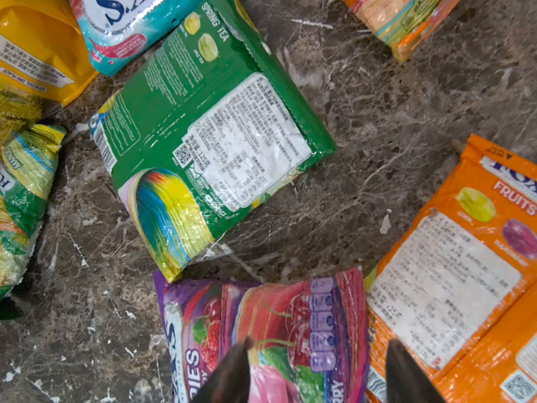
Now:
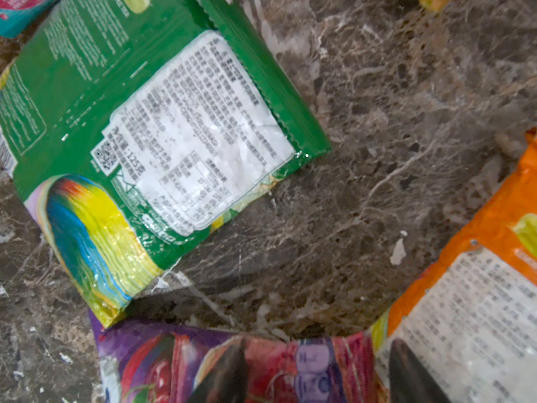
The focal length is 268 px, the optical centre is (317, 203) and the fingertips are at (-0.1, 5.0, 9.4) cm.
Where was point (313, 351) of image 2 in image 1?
[322, 280]
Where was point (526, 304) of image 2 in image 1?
[465, 247]
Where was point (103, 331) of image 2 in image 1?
[167, 285]
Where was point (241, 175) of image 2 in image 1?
[274, 168]
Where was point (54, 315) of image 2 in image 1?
[124, 280]
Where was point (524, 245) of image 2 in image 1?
[463, 208]
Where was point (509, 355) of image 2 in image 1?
[455, 281]
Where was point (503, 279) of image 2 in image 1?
[449, 230]
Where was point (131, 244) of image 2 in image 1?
[196, 217]
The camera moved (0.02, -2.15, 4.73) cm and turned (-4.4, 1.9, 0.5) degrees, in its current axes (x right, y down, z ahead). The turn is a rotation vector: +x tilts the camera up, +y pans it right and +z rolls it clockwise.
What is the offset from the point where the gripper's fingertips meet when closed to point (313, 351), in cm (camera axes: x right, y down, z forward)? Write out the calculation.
In image 1: (322, 280)
Lens distortion: small
With the camera's turn undone = (322, 280) rotated by (4.4, -1.9, -0.5) degrees = (314, 258)
Shift in y = 258 - 351 = -93 px
Pixels from centre = 258 - 203 = 55 px
Depth = (focal length * move down - pixels from centre * move ahead) / shift = (268 * (-2.15) - 55 * 4.73) / (-93) = (-576.2 - 260.15) / (-93) = -836.35 / (-93) = 9.0 cm
Right of the camera ≈ -0.1 cm
Down from the camera ≈ 4.6 cm
From the fingertips = (right, down, depth) - fingertips = (-0.1, 4.6, 9.0) - (-0.1, 5.0, 9.4) = (0.0, -0.4, -0.4) cm
Between the fingers? yes
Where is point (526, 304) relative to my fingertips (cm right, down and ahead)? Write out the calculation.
In image 1: (465, 247)
Lens distortion: small
With the camera's turn undone = (465, 247) rotated by (4.4, -1.9, -0.5) degrees = (453, 224)
Shift in y = 224 - 304 = -80 px
Pixels from centre = 224 - 203 = 21 px
Depth = (focal length * move down - pixels from centre * move ahead) / shift = (268 * (-2.15) - 21 * 4.73) / (-80) = (-576.2 - 99.33) / (-80) = -675.53 / (-80) = 8.4 cm
Right of the camera ≈ 6.6 cm
Down from the camera ≈ 3.0 cm
From the fingertips = (right, down, depth) - fingertips = (6.6, 3.0, 8.4) - (-0.1, 5.0, 9.4) = (6.7, -2.0, -1.0) cm
Between the fingers? no
